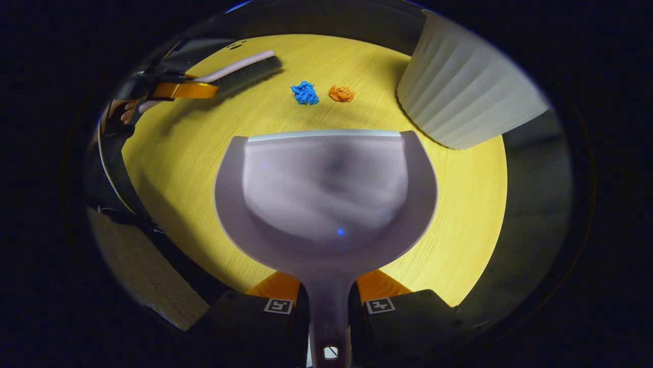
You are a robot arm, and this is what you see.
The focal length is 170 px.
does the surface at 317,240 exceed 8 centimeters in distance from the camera yes
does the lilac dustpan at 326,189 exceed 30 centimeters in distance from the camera no
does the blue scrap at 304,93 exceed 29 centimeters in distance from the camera no
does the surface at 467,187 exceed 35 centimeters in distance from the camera no
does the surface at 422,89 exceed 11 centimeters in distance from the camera yes
